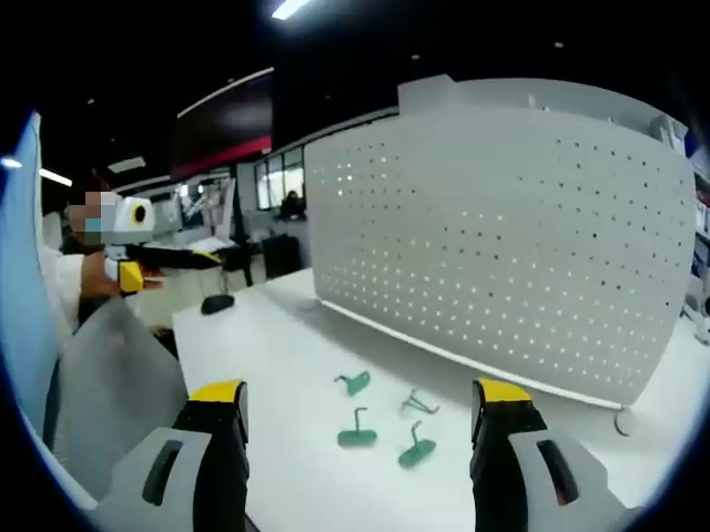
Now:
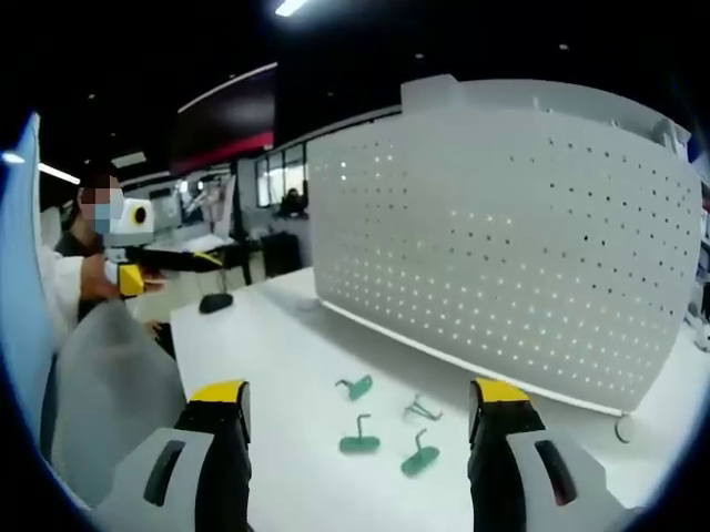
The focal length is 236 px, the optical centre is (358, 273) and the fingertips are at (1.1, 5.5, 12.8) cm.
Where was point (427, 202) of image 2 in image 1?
[423, 202]
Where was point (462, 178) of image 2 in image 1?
[454, 178]
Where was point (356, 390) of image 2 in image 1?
[354, 386]
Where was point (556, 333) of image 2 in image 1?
[550, 326]
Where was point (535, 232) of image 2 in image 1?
[526, 227]
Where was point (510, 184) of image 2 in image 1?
[502, 182]
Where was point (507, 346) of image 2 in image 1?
[503, 340]
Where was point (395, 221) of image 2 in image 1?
[390, 220]
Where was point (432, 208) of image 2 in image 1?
[427, 208]
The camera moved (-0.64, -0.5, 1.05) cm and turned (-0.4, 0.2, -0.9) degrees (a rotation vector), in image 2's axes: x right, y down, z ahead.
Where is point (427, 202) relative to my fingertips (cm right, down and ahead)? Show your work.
Match in image 1: (423, 202)
Lens distortion: small
With the camera's turn undone = (423, 202) rotated by (0.4, -0.2, 0.9) degrees = (423, 201)
Parallax in x = 423 - 427 = -4 px, too small to triangulate
Depth by eye ≈ 30.7 cm
Right of the camera ≈ 9.5 cm
Down from the camera ≈ -10.0 cm
Offset = (right, down, depth) - fingertips = (9.5, -10.0, 30.7) - (1.1, 5.5, 12.8) = (8.4, -15.5, 17.9) cm
If I closed now, would that point be between the fingertips? no
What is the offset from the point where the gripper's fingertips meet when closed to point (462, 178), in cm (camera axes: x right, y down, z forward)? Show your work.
Match in image 1: (454, 178)
Lens distortion: too large to triangulate
Depth by eye ≈ 26.2 cm
Right of the camera ≈ 13.1 cm
Down from the camera ≈ -12.1 cm
Offset = (right, down, depth) - fingertips = (13.1, -12.1, 26.2) - (1.1, 5.5, 12.8) = (12.0, -17.6, 13.4) cm
If I closed now, would that point be between the fingertips? no
